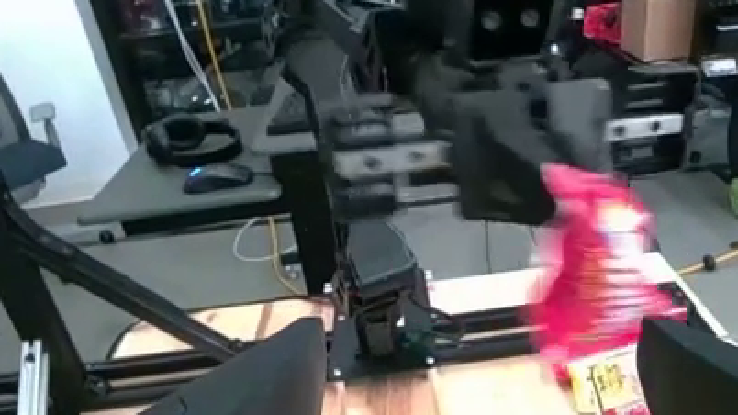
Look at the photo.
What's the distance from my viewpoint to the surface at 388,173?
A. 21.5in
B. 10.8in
B. 10.8in
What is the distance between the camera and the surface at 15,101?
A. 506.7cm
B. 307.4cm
B. 307.4cm
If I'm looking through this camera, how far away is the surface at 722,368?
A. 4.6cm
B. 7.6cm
B. 7.6cm
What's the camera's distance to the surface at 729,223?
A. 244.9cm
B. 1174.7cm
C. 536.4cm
A. 244.9cm
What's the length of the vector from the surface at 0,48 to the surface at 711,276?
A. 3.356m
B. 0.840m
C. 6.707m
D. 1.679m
A. 3.356m
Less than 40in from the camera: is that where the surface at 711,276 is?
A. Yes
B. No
B. No
